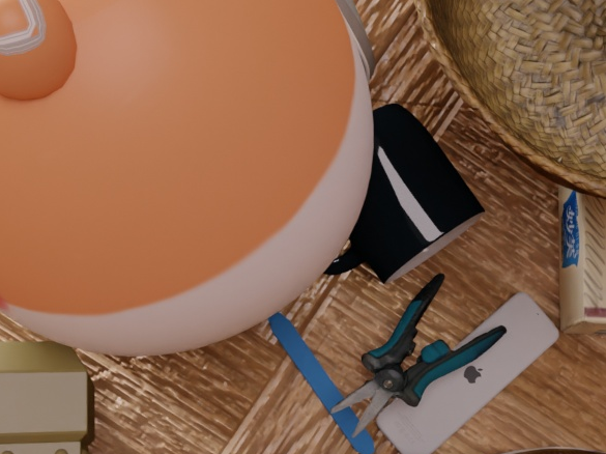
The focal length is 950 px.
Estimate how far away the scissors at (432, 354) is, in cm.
64.4
